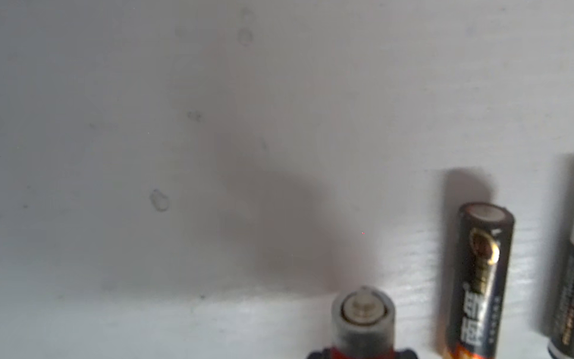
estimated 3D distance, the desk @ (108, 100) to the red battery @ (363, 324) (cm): 7.6
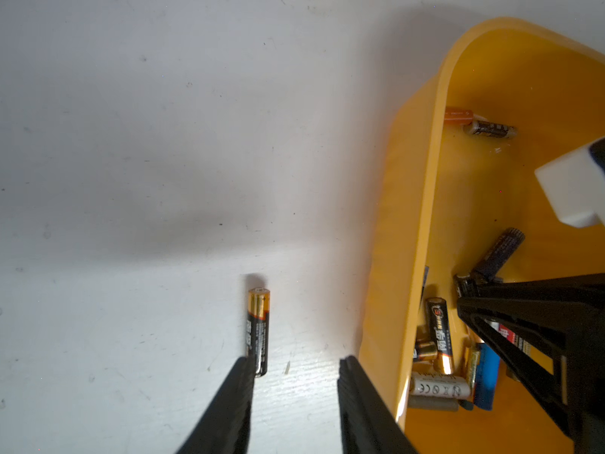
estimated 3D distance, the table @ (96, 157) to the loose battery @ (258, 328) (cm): 13.5
